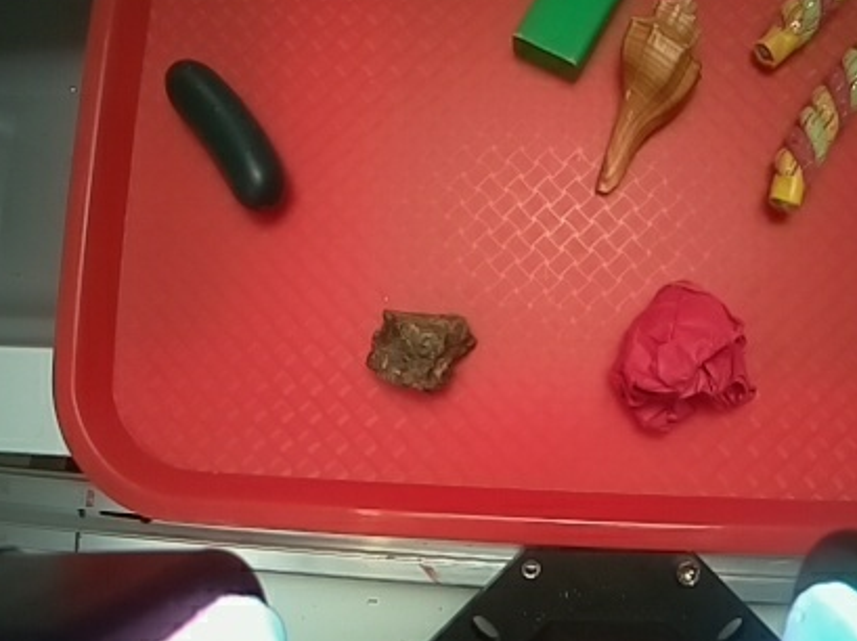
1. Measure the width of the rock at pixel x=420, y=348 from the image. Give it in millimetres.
Approximately 37 mm
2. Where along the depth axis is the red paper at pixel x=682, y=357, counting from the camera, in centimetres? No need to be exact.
Approximately 24 cm
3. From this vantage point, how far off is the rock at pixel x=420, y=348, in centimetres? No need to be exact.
Approximately 26 cm
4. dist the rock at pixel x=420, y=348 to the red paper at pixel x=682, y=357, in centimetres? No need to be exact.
Approximately 10 cm
